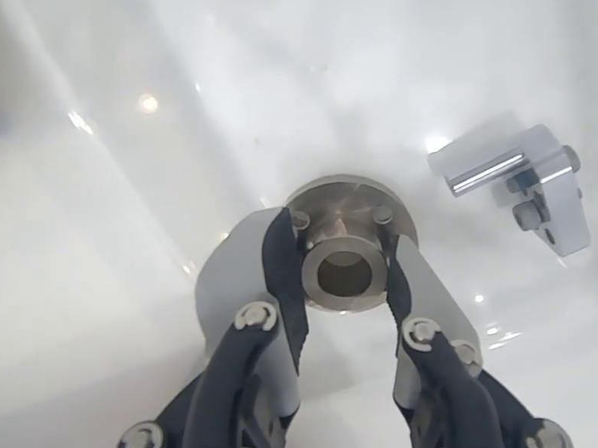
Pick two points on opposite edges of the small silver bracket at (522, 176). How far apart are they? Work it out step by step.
Actual size ~ 3.2 cm
Endpoints: (506, 205), (549, 131)
Apparent size = sqrt((549 - 506)**2 + (205 - 131)**2) = 86 px
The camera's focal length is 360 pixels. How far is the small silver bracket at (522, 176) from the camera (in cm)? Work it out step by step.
Depth = focal length * actual size / apparent size = 360 * 3.2 / 86 = 13.4 cm
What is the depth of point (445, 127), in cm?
12.6
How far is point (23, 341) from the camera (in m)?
0.169
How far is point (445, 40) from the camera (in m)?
0.114
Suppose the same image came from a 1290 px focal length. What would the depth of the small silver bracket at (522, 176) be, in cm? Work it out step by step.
Depth = focal length * actual size / apparent size = 1290 * 3.2 / 86 = 48.0 cm
